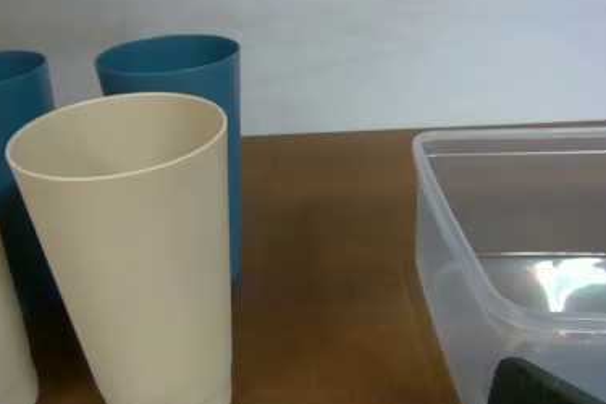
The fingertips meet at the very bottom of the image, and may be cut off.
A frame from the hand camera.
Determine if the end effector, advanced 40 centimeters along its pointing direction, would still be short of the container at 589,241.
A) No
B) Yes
A)
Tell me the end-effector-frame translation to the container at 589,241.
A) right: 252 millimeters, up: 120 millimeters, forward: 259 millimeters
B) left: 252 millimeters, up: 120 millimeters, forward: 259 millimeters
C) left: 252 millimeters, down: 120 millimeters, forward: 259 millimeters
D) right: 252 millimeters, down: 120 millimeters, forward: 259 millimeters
D)
